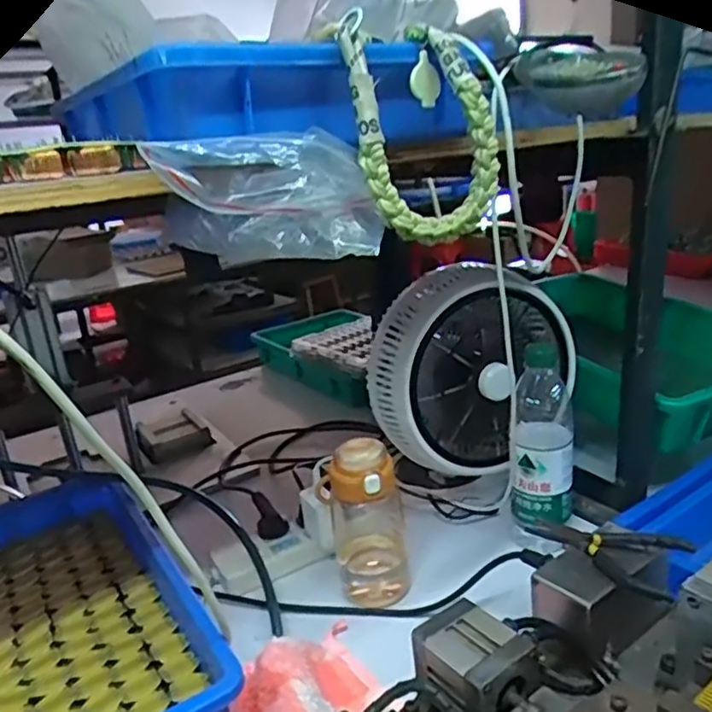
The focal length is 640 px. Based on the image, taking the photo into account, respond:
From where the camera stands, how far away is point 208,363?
260.3cm

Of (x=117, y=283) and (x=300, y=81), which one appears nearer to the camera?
(x=300, y=81)

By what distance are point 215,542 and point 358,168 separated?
0.497m

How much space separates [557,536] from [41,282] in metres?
2.244

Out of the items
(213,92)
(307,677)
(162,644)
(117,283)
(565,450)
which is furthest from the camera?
(117,283)

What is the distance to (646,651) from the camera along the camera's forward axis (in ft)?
1.635

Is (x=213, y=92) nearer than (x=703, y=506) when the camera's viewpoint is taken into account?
Yes

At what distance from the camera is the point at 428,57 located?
415mm

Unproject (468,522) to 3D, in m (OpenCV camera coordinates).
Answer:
(0.131, 0.194, 0.750)

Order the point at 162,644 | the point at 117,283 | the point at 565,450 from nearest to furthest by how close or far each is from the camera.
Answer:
the point at 162,644 < the point at 565,450 < the point at 117,283

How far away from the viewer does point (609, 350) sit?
108.8 cm

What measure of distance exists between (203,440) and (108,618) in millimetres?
408

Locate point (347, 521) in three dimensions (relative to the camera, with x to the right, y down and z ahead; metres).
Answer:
(-0.010, 0.179, 0.698)

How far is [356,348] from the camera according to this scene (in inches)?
43.70

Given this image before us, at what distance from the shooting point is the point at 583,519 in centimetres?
74.3

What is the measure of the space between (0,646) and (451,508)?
0.480 m

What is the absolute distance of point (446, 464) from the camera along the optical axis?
0.719 metres

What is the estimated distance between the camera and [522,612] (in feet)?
2.037

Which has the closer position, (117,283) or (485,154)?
(485,154)

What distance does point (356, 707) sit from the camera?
0.529 meters

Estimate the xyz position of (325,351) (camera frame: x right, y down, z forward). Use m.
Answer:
(-0.053, -0.008, 1.135)

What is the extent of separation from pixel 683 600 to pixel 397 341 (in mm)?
368

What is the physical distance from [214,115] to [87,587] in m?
0.509
